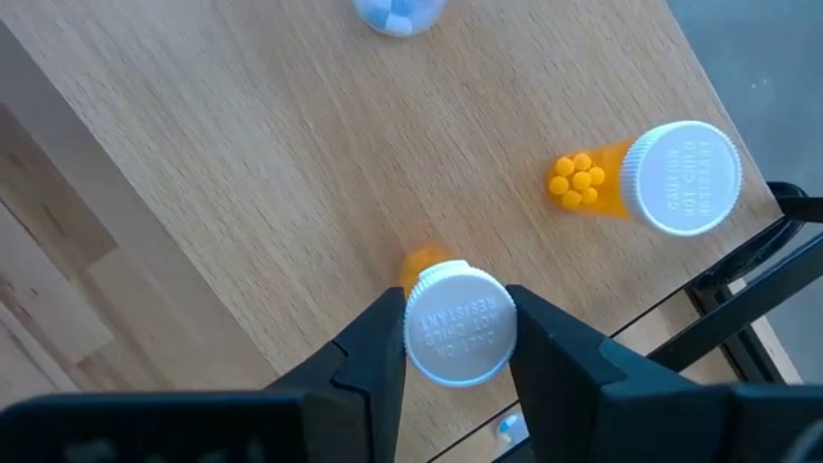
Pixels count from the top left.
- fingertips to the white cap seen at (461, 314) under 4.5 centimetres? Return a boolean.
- true
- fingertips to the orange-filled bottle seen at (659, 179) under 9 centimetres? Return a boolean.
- true
